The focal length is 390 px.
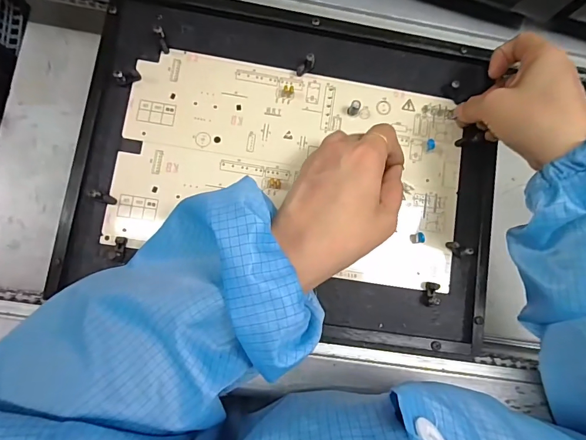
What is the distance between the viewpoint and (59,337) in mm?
250

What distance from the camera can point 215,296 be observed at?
0.728 feet

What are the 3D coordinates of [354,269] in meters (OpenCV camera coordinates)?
(0.053, 0.042, 0.331)

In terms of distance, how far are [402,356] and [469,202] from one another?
5.73 inches

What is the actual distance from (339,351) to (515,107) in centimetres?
22.3

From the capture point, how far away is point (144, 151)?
0.323 m

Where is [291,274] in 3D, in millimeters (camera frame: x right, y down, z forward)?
(-1, 30, 218)

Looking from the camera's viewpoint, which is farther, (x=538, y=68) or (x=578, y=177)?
(x=538, y=68)

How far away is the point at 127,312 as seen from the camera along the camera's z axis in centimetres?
23.7

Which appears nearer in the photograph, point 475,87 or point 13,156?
point 475,87

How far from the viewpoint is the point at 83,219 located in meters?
0.310

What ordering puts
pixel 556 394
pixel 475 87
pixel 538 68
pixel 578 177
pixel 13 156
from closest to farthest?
1. pixel 578 177
2. pixel 538 68
3. pixel 556 394
4. pixel 475 87
5. pixel 13 156

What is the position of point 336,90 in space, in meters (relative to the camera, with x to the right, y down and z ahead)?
(0.039, -0.115, 0.346)

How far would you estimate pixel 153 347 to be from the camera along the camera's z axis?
23.1 cm

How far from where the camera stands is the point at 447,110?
35.0 cm

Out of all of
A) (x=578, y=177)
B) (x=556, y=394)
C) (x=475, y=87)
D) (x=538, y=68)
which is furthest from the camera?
(x=475, y=87)

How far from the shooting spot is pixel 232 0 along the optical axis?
33.9 centimetres

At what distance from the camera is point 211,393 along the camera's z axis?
22.5 cm

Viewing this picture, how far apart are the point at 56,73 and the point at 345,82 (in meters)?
0.316

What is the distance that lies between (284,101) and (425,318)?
0.728ft

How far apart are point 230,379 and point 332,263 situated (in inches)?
3.68

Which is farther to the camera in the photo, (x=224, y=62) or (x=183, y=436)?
(x=224, y=62)

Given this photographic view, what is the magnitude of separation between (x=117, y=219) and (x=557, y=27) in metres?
0.418
